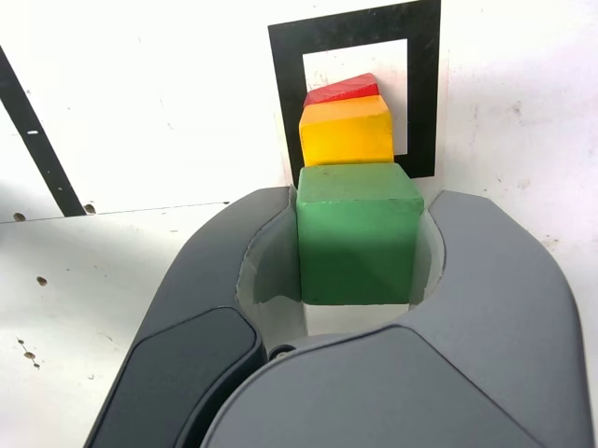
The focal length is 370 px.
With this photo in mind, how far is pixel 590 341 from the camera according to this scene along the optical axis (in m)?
0.31

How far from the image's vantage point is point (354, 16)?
20.6cm

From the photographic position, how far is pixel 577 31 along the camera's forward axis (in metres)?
0.20

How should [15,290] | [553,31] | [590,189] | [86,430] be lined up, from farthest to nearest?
1. [86,430]
2. [15,290]
3. [590,189]
4. [553,31]

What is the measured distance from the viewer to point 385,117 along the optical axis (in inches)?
5.97

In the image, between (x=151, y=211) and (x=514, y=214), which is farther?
(x=151, y=211)

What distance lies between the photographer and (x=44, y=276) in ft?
1.07

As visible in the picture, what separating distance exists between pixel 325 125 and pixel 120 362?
1.161ft

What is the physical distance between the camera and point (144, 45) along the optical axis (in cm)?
22.2

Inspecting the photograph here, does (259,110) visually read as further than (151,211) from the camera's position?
No

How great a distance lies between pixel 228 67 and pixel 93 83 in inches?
3.59

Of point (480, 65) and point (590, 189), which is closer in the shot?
point (480, 65)

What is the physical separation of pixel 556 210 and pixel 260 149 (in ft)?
0.70

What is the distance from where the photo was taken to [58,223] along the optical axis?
29.6 centimetres

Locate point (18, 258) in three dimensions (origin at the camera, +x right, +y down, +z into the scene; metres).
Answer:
(-0.245, 0.030, 0.318)

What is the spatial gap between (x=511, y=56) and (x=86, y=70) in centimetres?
26.1

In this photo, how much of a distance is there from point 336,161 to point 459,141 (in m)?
0.12

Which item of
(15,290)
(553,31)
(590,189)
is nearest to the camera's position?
(553,31)

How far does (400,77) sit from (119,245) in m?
0.25

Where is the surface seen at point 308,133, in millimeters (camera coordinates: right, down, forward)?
(5, -39, 158)

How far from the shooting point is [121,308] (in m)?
0.34

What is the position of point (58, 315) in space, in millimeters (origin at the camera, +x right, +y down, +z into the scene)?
(-232, 89, 352)

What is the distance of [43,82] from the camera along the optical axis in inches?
9.40
